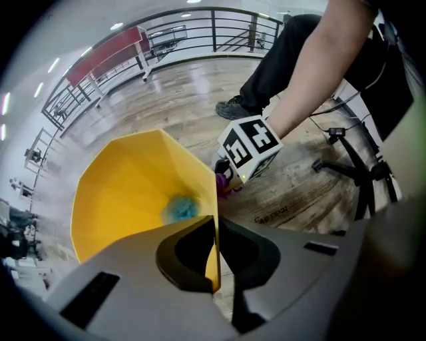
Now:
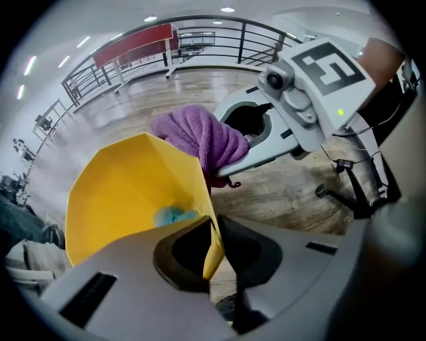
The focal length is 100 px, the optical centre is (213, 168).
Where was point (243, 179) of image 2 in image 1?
hidden
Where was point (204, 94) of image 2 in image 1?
[184, 89]
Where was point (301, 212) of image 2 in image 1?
[302, 188]
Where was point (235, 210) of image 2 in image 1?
[235, 197]
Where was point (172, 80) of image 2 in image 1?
[150, 82]
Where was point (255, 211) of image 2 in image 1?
[256, 194]
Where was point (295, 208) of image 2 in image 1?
[295, 185]
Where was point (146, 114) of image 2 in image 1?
[130, 121]
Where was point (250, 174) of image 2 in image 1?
hidden
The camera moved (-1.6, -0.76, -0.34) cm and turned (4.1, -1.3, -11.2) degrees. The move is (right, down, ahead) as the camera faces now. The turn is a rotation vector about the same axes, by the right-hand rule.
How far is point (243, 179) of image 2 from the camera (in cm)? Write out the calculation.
In image 1: hidden, so can't triangulate
Depth by eye ~ 40.1 cm
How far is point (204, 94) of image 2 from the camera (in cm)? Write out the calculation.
In image 1: (184, 89)
Lens distortion: too large to triangulate
Depth by eye ~ 76.0 cm
